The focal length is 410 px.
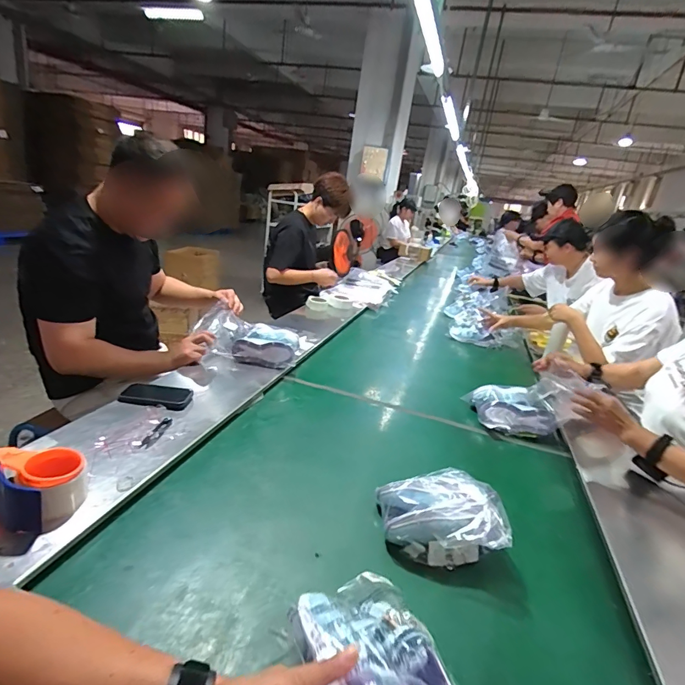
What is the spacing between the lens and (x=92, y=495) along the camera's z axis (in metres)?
0.669

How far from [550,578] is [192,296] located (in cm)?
133.8

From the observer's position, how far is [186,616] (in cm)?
53.2

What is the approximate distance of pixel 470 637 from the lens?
566mm

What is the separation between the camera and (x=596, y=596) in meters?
0.666

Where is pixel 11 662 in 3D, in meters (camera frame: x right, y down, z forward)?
(-0.243, 0.235, 0.302)

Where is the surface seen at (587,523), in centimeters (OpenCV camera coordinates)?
(48.3, 35.6, 81.1)

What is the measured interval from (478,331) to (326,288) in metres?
0.896

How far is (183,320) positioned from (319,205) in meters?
0.945

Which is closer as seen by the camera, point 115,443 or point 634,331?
point 115,443

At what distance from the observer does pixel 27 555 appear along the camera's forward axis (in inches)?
21.87

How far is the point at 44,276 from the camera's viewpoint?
99.0 cm

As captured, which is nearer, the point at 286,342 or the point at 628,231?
the point at 286,342

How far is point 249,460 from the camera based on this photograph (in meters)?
0.854

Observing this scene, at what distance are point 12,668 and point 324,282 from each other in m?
2.005

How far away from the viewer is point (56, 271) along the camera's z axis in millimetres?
990

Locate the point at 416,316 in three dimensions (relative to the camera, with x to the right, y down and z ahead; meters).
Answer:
(0.415, -0.143, 2.305)

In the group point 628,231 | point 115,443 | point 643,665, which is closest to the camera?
point 643,665

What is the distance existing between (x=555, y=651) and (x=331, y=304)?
5.124 ft

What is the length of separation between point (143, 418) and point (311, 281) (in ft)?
4.673

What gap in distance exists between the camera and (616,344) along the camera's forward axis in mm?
1507

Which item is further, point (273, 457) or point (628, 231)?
point (628, 231)

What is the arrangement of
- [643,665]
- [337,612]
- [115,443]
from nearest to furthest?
[337,612]
[643,665]
[115,443]
